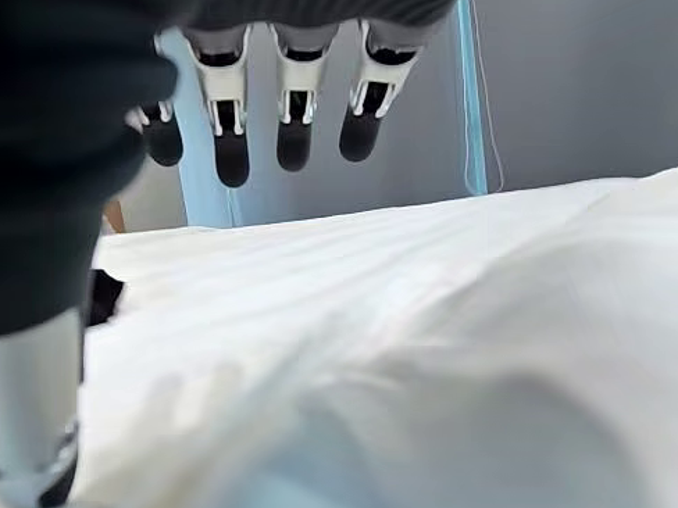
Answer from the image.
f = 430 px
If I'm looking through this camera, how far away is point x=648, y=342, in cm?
Roughly 17.9 cm from the viewpoint.

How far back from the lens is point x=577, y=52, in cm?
The camera is 83.2 cm from point x=577, y=52.

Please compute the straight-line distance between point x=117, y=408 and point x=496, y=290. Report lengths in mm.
About 198 mm apart.

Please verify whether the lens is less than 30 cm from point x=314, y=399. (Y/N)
Y

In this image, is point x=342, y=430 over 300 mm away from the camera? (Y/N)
N

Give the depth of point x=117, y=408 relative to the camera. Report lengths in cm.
18.5 cm.

